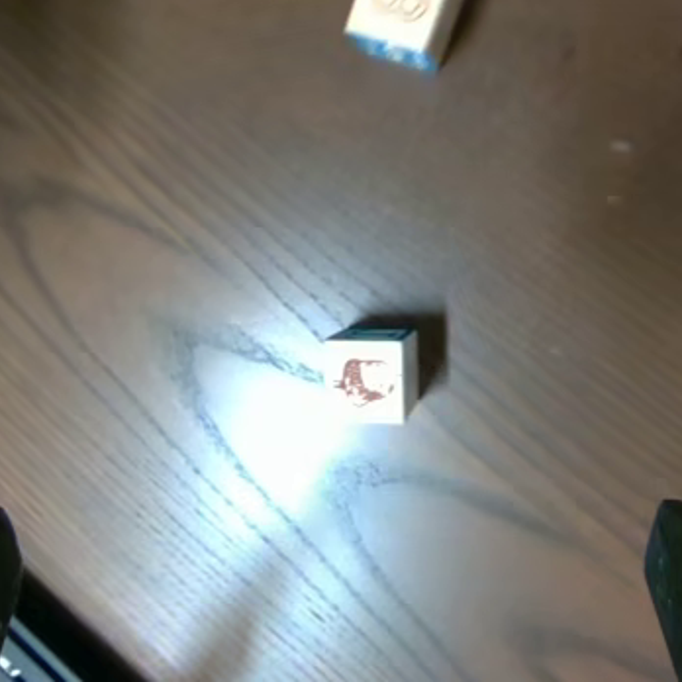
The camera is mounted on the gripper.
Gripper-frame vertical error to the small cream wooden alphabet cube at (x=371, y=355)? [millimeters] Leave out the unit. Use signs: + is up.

-33

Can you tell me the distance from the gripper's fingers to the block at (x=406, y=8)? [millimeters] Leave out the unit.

182

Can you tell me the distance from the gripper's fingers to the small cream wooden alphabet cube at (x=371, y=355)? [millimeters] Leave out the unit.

137

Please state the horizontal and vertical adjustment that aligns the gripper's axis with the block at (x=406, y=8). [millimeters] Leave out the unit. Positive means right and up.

28, 80

